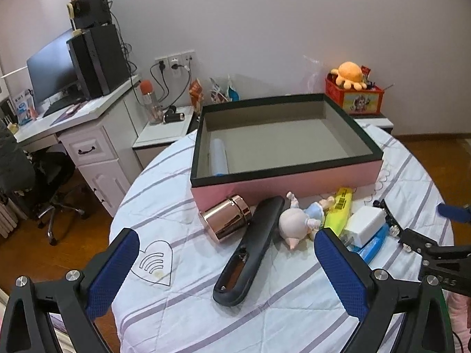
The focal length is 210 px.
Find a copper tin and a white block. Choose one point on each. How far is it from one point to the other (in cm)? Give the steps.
Copper tin: at (226, 217), depth ~ 23.9 cm
White block: at (366, 225), depth ~ 19.7 cm
Offset in the image plane ~ 15.9 cm
Depth offset = 23.9 - 19.7 = 4.2 cm
Straight-line distance = sqrt(offset in the image plane**2 + depth offset**2) = sqrt(15.9**2 + 4.2**2) = 16.4 cm
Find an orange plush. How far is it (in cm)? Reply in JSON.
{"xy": [349, 73], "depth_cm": 92.5}
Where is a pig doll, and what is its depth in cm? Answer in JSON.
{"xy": [294, 225], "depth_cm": 22.4}
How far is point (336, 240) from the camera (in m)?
0.09
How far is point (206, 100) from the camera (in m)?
1.25
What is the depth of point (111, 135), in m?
0.87
